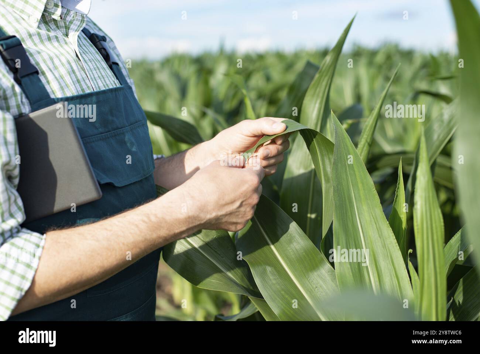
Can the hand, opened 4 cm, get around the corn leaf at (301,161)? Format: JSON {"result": false}
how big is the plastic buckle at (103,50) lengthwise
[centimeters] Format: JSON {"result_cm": 6.2}
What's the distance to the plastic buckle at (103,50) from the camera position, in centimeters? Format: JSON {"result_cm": 103.2}
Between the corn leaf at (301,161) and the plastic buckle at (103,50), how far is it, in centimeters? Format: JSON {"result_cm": 39.2}
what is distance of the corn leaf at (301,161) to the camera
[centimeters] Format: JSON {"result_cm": 117.7}
